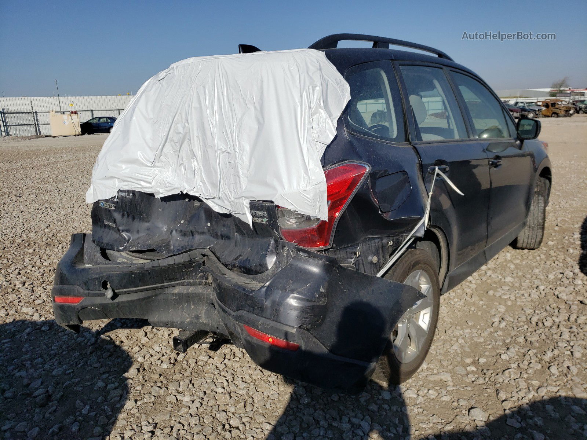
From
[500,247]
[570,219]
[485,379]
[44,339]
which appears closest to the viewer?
[485,379]

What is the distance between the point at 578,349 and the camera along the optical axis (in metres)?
3.04

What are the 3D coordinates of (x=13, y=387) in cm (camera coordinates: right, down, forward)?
(-174, 104, 274)

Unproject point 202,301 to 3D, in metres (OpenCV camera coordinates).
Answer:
(-0.48, 0.43, 2.32)

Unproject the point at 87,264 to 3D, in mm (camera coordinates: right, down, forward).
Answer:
(-1271, 272, 2721)

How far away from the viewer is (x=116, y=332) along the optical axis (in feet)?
11.2

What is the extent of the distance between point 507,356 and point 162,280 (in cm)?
230

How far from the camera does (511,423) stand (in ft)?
7.75

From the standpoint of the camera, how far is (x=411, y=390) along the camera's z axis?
8.75ft

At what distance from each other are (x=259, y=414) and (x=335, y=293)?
96 centimetres

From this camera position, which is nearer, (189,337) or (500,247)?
(189,337)

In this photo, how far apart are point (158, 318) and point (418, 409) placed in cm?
155

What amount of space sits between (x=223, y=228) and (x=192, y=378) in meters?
1.07

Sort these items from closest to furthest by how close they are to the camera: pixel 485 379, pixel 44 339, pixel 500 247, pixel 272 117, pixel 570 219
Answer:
pixel 272 117 < pixel 485 379 < pixel 44 339 < pixel 500 247 < pixel 570 219

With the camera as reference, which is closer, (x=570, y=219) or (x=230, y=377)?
(x=230, y=377)

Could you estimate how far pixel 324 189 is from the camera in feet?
6.57

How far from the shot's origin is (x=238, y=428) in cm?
237

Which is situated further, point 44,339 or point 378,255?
point 44,339

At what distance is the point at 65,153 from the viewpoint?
1777 centimetres

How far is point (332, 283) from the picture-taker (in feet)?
6.58

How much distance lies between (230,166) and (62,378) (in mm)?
1837

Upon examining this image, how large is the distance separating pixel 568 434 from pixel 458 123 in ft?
6.78

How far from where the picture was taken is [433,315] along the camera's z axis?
2.86 m
